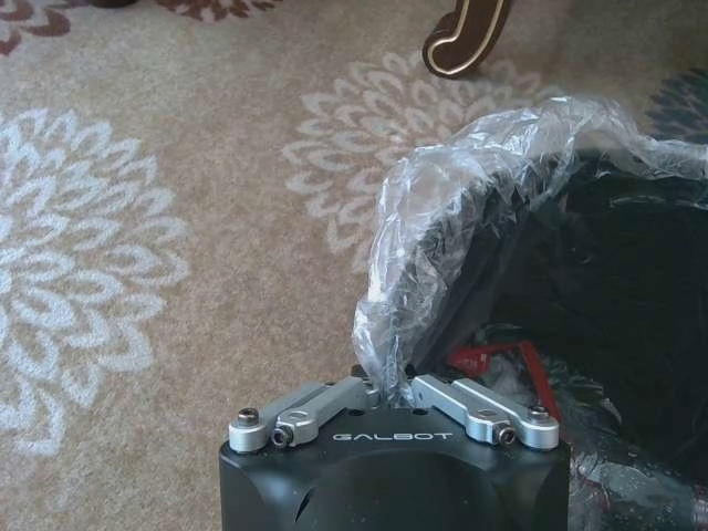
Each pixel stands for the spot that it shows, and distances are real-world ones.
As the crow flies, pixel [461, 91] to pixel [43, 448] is 66 centimetres.
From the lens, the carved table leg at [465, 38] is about 59 centimetres away.
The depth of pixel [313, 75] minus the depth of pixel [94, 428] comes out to 23 centimetres.
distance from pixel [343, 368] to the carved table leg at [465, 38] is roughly 47 centimetres
